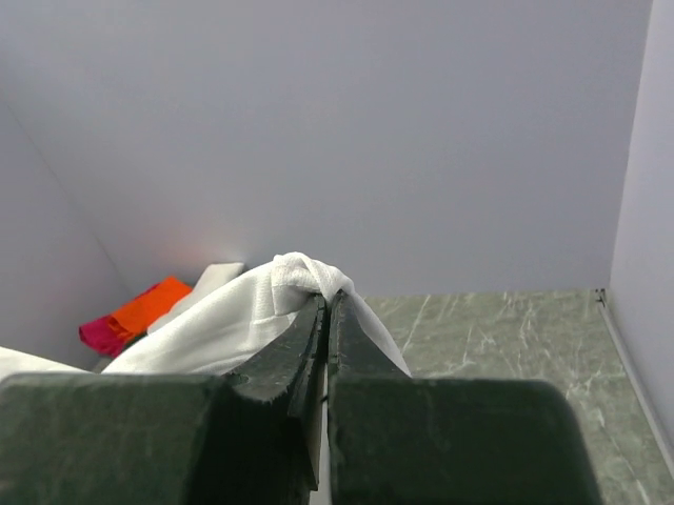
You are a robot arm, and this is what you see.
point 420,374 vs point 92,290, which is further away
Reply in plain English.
I'd go with point 92,290.
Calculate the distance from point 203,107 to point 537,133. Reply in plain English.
Straight line: 618 mm.
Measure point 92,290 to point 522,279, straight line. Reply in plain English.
Around 1036 mm, point to point.
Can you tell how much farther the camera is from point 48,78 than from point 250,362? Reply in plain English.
Point 48,78 is farther by 754 mm.
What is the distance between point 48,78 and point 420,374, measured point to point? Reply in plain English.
~949 mm
